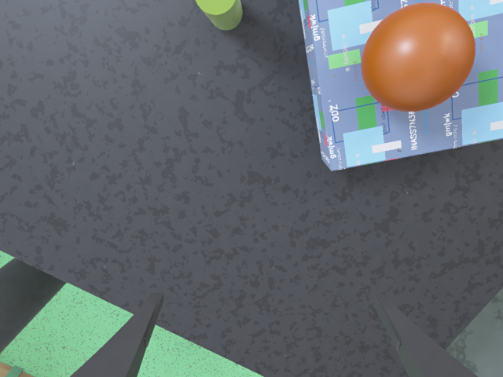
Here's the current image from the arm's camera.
Input: Should the end effector go left or right so it's aligned with the point at (321, 351)?
(1) right
(2) left
Output: 1
Input: Which ways, and how much each, should the gripper shift so its fingertips land on the box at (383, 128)?
(1) left 10 centimeters; up 6 centimeters; forward 14 centimeters
(2) right 10 centimeters; down 6 centimeters; forward 14 centimeters
(3) left 10 centimeters; down 6 centimeters; forward 14 centimeters
(4) right 10 centimeters; up 6 centimeters; forward 14 centimeters
Output: 4
Input: How far must I translate sideways so my jaws align with the ball?
(1) right 9 centimeters
(2) left 9 centimeters
Output: 1
Input: Is the cylinder further left than the gripper is?
(1) Yes
(2) No
Output: 1
Input: Straight-line distance, gripper fingertips to the point at (6, 133)?
(1) 31 centimeters
(2) 52 centimeters
Output: 1
